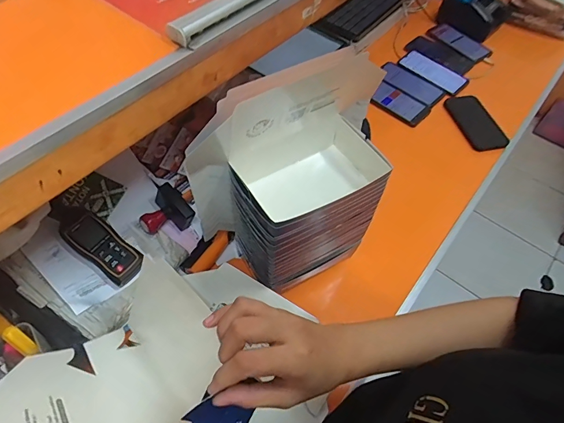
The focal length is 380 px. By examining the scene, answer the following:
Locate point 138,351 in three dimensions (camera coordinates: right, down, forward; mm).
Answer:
(-176, 172, 452)

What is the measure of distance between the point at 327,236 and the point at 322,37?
64.6 centimetres

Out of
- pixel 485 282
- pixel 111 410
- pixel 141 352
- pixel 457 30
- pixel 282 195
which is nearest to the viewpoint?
pixel 111 410

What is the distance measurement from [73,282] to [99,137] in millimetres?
284

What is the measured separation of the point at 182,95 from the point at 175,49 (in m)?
0.047

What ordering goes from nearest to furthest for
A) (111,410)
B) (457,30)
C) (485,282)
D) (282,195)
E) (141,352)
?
1. (111,410)
2. (141,352)
3. (282,195)
4. (457,30)
5. (485,282)

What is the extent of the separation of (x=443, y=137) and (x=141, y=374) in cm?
82.0

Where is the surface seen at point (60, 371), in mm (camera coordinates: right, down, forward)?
(-248, 179, 408)

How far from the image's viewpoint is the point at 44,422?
34.6 cm

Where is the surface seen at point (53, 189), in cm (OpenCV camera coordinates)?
(-21.7, -2.1, 34.5)

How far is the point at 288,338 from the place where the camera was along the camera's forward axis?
281 mm

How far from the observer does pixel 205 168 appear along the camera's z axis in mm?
456

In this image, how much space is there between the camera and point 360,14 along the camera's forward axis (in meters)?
0.996

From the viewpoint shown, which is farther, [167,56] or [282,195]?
[282,195]

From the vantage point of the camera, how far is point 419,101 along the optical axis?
89.9 cm

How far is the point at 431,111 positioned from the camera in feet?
2.914

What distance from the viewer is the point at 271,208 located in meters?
0.585

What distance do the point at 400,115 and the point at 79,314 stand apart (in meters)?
0.788

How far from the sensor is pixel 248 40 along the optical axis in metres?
0.458

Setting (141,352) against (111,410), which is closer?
(111,410)

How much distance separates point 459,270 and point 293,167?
1.435 metres

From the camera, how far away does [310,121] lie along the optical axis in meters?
0.558

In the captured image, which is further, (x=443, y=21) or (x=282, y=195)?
(x=443, y=21)
